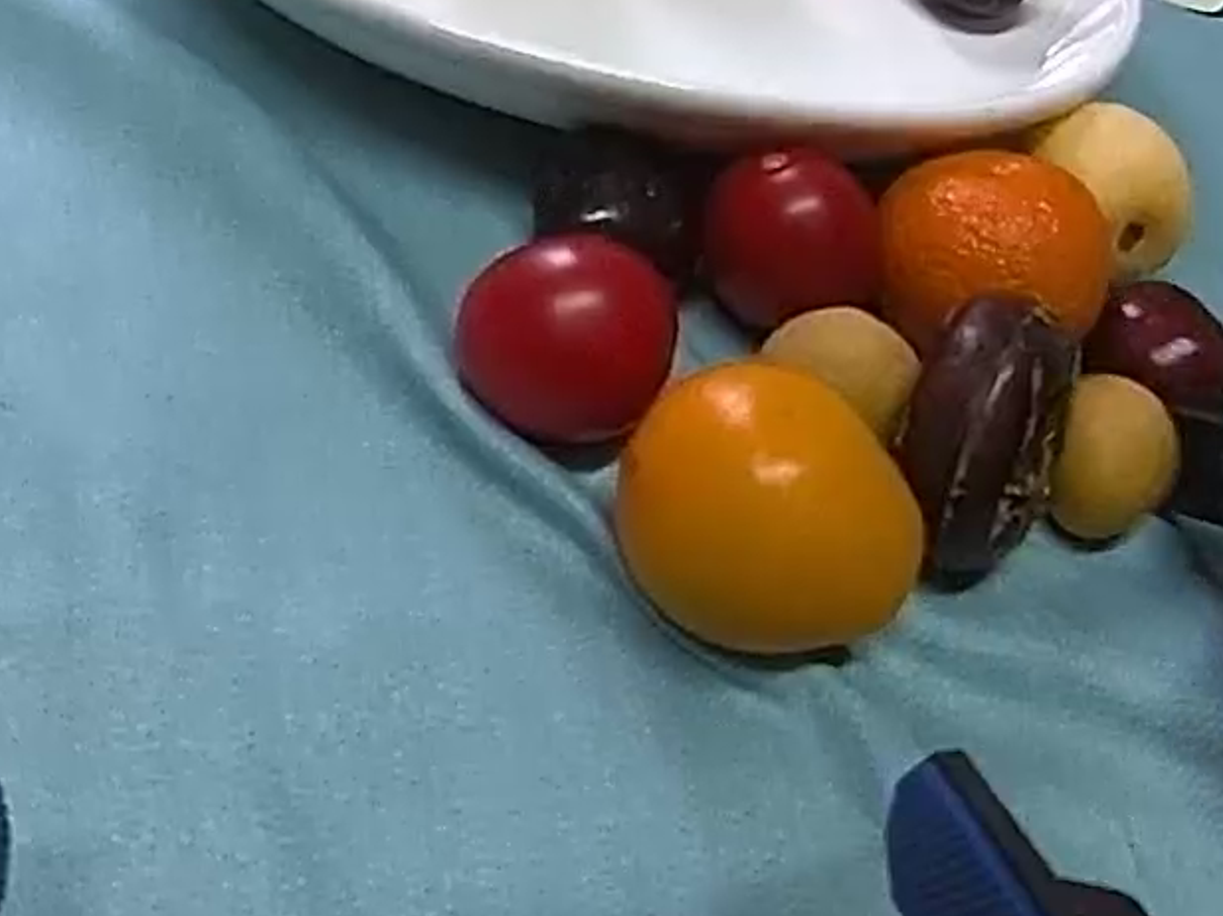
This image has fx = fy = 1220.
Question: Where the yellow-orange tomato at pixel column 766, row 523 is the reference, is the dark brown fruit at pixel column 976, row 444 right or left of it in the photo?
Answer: right

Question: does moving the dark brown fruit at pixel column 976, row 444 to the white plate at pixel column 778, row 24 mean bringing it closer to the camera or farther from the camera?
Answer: farther

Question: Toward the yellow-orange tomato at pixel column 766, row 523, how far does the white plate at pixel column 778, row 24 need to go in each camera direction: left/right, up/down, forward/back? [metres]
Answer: left 0.035m; down 0.102m; back 0.108m

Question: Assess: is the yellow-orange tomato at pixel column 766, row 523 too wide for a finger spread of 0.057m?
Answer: nope

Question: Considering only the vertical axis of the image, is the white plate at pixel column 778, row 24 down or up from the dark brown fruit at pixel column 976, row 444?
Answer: up

